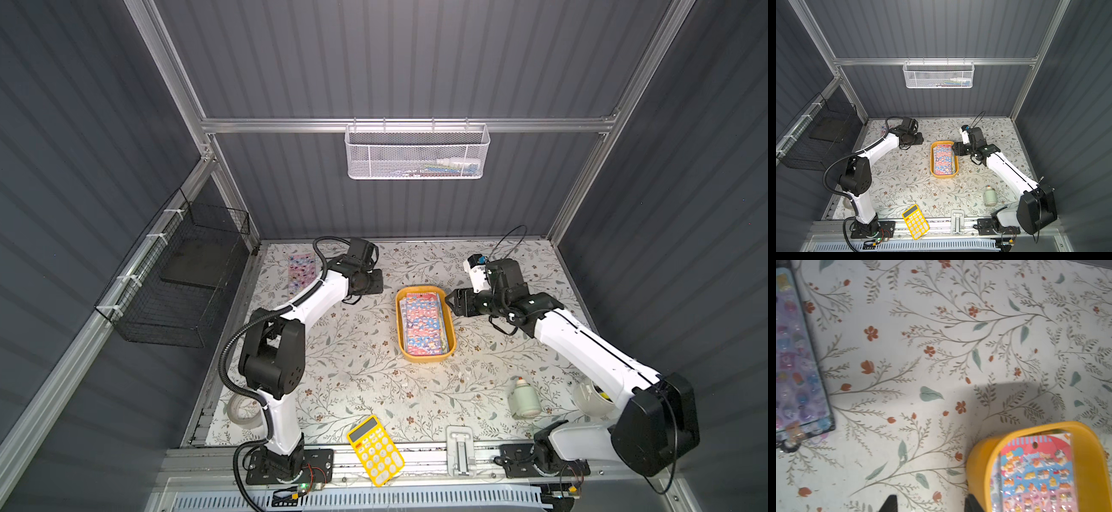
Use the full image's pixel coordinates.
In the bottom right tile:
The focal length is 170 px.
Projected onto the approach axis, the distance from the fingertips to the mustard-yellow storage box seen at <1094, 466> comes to 8.3 centimeters.
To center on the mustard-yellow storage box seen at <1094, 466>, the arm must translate right.
